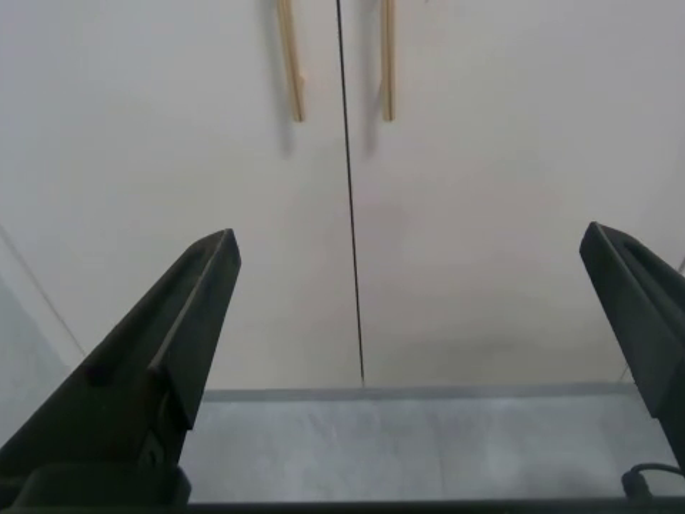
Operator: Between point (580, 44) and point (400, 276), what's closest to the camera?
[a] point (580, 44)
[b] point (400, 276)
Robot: [a] point (580, 44)
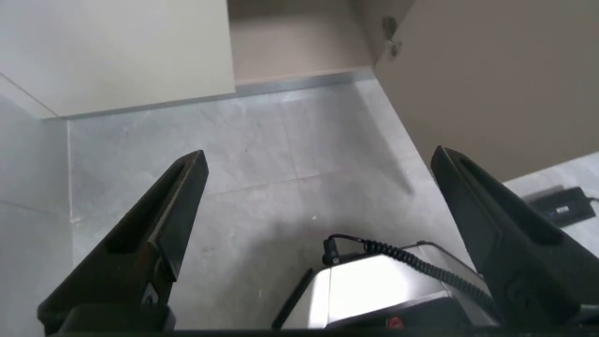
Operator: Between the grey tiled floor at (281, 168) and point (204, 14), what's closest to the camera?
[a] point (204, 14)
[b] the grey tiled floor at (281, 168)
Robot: [a] point (204, 14)
